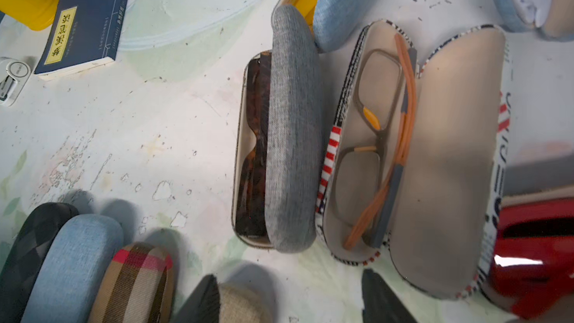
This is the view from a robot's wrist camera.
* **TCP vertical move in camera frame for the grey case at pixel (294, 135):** up
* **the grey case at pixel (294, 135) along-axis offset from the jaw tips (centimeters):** 7
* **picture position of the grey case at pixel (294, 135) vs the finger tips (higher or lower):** higher
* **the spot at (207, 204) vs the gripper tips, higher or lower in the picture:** higher
